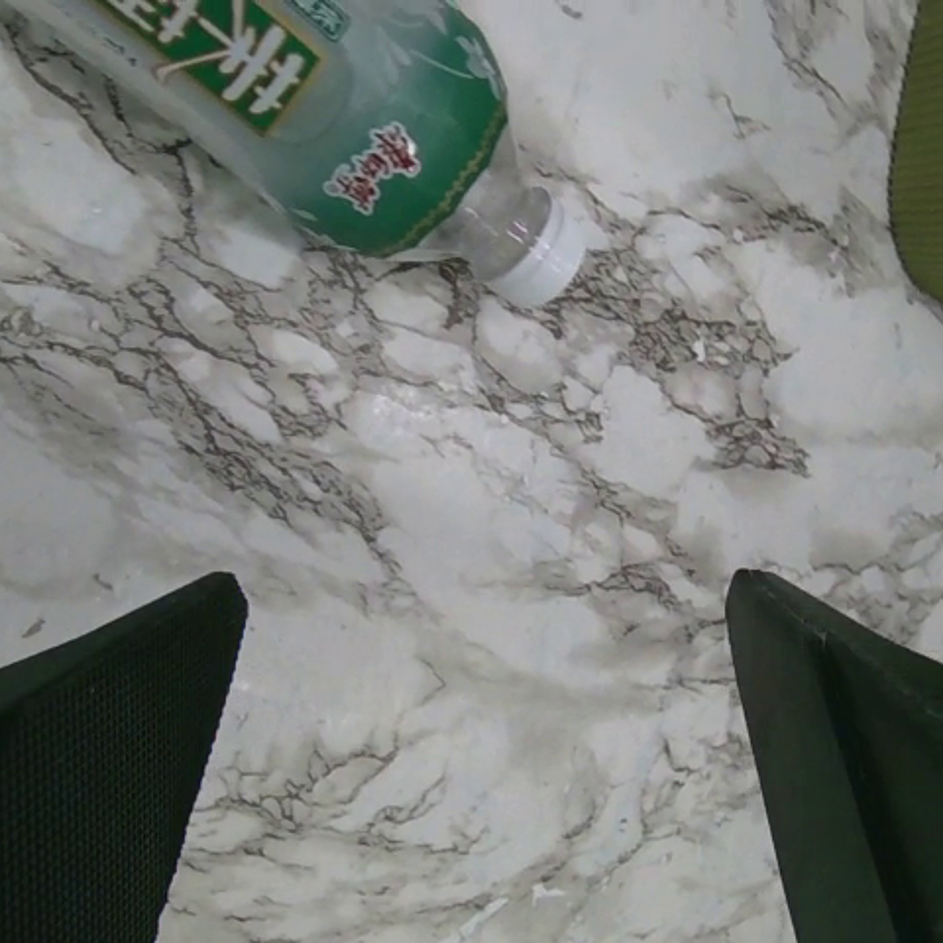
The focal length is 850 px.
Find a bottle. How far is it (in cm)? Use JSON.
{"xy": [334, 97], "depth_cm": 17.7}
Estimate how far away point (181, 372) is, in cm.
22.8
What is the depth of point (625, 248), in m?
0.30
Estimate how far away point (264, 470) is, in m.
0.24
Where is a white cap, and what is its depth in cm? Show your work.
Position in the image: (537, 279)
Opposite edges: (513, 304), (575, 222)
Apparent size = sqrt((575 - 513)^2 + (304 - 222)^2) = 103 px
Physical size ≈ 2.8 cm
Distance from the camera = focal length * physical size / apparent size = 850 * 2.8 / 103 = 23.1 cm
